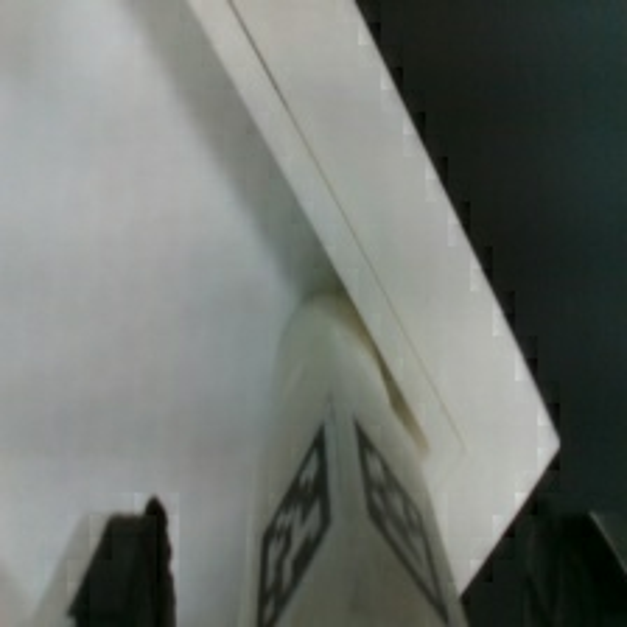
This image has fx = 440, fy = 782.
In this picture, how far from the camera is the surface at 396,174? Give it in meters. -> I'd estimate 0.110 meters.
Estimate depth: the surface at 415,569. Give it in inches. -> About 3.0 inches.
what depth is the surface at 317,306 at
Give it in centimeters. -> That's 13.4 centimeters.
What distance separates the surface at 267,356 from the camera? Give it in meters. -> Roughly 0.143 meters.
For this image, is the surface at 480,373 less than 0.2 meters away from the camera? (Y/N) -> Y
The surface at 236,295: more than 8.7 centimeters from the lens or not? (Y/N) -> Y
